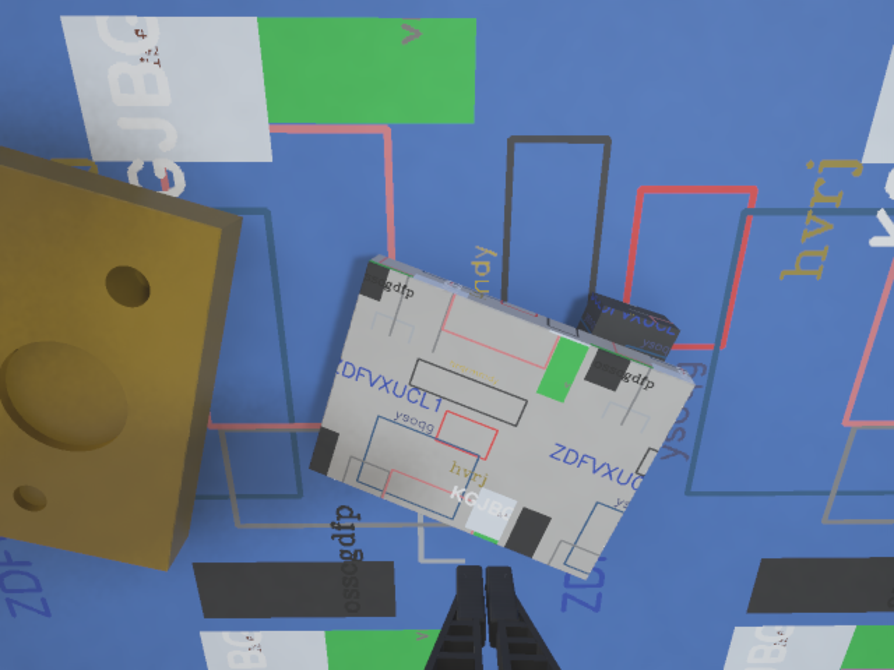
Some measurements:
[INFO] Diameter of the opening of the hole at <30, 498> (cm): 1.3
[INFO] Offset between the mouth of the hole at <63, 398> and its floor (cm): 0.4
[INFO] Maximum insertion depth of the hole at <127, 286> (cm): 2.0
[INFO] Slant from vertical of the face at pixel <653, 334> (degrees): 90
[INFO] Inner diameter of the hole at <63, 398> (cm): 4.8
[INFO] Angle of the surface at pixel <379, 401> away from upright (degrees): 79
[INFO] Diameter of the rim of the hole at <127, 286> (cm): 1.5
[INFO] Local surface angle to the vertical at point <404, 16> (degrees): 90
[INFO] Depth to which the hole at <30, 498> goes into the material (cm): 0.4
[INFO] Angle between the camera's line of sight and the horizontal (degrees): 68
